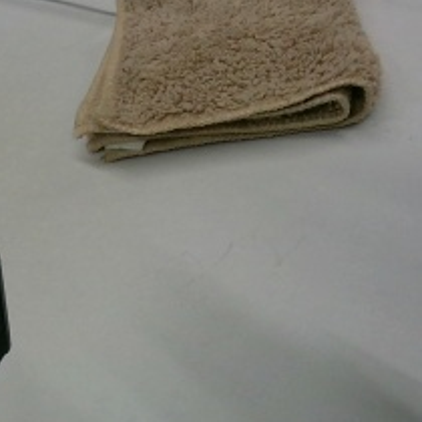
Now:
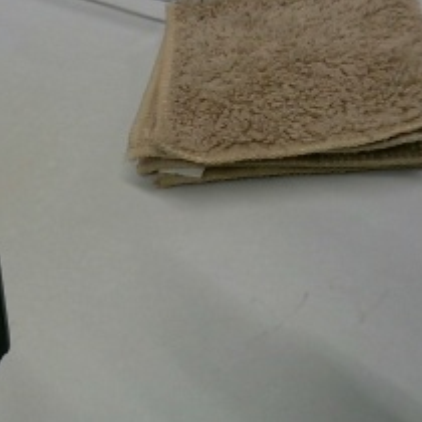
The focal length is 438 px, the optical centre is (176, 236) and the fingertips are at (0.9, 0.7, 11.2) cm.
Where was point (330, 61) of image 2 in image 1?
[259, 36]
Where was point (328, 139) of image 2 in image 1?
[251, 105]
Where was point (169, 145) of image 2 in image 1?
[109, 120]
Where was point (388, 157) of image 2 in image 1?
[309, 119]
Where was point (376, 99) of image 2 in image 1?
[298, 67]
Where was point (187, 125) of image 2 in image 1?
[129, 103]
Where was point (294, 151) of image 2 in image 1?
[220, 118]
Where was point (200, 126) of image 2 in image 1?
[139, 103]
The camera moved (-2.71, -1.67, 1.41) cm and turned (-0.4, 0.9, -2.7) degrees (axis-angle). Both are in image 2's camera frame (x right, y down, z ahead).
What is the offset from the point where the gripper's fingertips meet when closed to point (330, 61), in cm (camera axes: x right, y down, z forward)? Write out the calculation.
Same point in image 1: (259, 36)
Lens distortion: small
Corrected for the turn = (259, 36) rotated by (0.4, -0.9, 2.7) degrees = (262, 37)
Parallax in x = 262 - 330 = -68 px
Pixels from centre = 262 - 176 = 86 px
Depth = (focal length * move right - pixels from centre * move ahead) / parallax = (438 * (-2.71) - 86 * 1.41) / (-68) = (-1186.98 - 121.26) / (-68) = -1308.24 / (-68) = 19.2 cm
Right of the camera = (x - centre x) * depth / focal length = (330 - 176) * 19.2 / 438 = 6.8 cm
Down from the camera = (y - centre y) * depth / focal length = (61 - 236) * 19.2 / 438 = -7.7 cm
From the fingertips = (right, down, depth) - fingertips = (6.8, -7.7, 19.2) - (0.9, 0.7, 11.2) = (5.9, -8.4, 8.0) cm
If I closed now, would that point be between the fingertips? no
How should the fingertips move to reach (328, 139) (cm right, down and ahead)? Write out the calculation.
Same point in image 1: (251, 105)
Lens distortion: small
Corrected for the turn = (251, 105) rotated by (0.4, -0.9, 2.7) degrees = (250, 106)
Parallax in x = 250 - 328 = -78 px
Pixels from centre = 250 - 176 = 74 px
Depth = (focal length * move right - pixels from centre * move ahead) / parallax = (438 * (-2.71) - 74 * 1.41) / (-78) = (-1186.98 - 104.34) / (-78) = -1291.32 / (-78) = 16.6 cm
Right of the camera = (x - centre x) * depth / focal length = (328 - 176) * 16.6 / 438 = 5.8 cm
Down from the camera = (y - centre y) * depth / focal length = (139 - 236) * 16.6 / 438 = -3.7 cm
From the fingertips = (right, down, depth) - fingertips = (5.8, -3.7, 16.6) - (0.9, 0.7, 11.2) = (4.9, -4.4, 5.4) cm
If I closed now, would that point be between the fingertips? no
